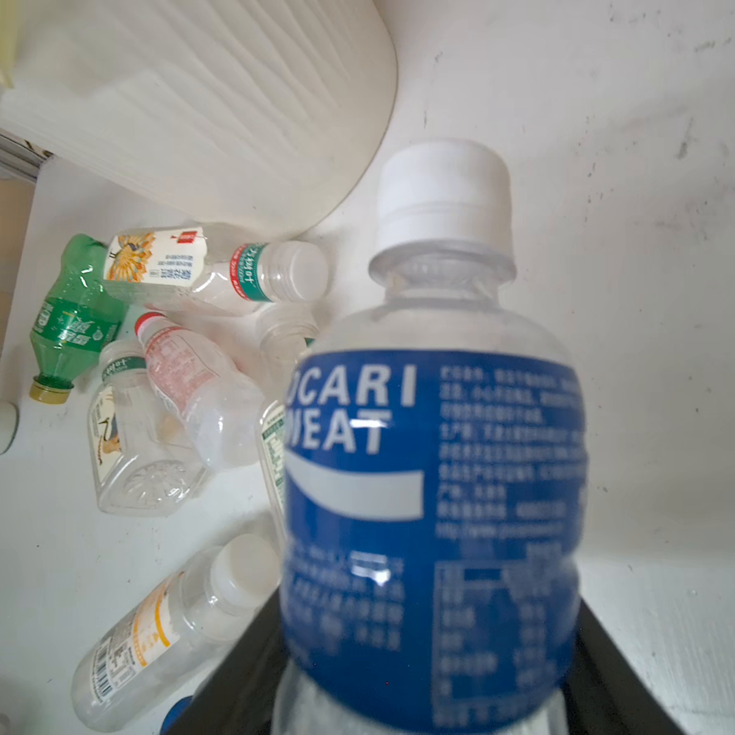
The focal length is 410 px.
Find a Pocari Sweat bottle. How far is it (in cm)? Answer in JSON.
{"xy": [435, 411], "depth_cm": 5.9}
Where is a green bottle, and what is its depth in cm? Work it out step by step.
Position in the image: (80, 317)
Endpoints: (46, 402), (106, 252)
Size in pixels = sqrt((106 - 46)^2 + (402 - 252)^2) = 162 px
Actual size ≈ 15.5 cm
Distance = focal length * actual size / size in pixels = 410 * 15.5 / 162 = 39.2 cm
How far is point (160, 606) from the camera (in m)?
0.247
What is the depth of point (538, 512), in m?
0.061
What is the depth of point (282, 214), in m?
0.313
